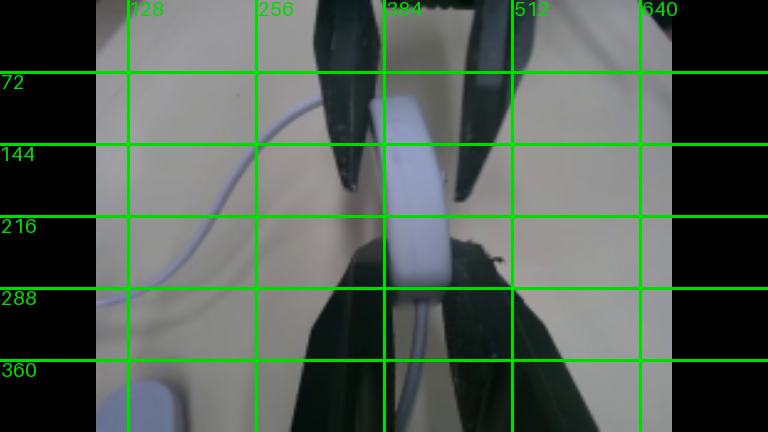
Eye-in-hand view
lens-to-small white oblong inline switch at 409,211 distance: 8 cm.
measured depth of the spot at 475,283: 7 cm.
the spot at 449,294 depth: 8 cm.
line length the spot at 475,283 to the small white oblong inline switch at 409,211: 2 cm.
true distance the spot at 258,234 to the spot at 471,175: 13 cm.
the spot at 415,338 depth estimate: 8 cm.
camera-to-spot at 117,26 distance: 36 cm.
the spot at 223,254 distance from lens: 17 cm.
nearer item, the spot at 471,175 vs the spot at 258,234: The spot at 471,175.
